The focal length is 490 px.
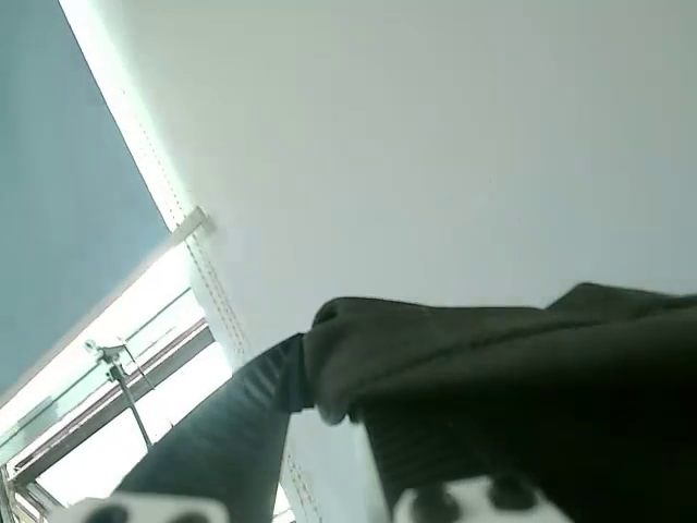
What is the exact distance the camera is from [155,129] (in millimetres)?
723

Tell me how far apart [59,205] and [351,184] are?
22.19 inches

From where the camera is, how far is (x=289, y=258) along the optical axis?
647 mm

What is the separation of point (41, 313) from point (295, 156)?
597 mm

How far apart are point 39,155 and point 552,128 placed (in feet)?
2.732

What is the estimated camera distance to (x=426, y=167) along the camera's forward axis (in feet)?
1.815

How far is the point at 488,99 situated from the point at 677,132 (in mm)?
176

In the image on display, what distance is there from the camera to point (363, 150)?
58.6cm

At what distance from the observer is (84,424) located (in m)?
1.115

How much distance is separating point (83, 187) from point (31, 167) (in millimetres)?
137

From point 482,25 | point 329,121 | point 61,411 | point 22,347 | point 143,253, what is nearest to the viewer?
point 482,25

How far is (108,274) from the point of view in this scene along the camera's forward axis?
2.697 ft

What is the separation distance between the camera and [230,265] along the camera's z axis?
688 millimetres

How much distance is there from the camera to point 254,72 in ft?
2.111

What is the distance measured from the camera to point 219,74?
0.667 meters

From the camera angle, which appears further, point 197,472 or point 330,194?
point 330,194

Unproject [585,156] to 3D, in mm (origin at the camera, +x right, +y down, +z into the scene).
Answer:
(234, -104, 483)

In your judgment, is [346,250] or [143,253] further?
[143,253]

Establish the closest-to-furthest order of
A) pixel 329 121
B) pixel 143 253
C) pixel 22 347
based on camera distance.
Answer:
pixel 329 121 < pixel 143 253 < pixel 22 347

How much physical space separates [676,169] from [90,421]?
46.55 inches

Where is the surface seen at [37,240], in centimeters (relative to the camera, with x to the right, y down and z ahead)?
(-55.3, -4.0, 88.3)

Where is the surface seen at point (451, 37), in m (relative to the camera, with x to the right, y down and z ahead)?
(0.112, -0.241, 0.528)

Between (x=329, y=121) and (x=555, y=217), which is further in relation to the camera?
(x=329, y=121)
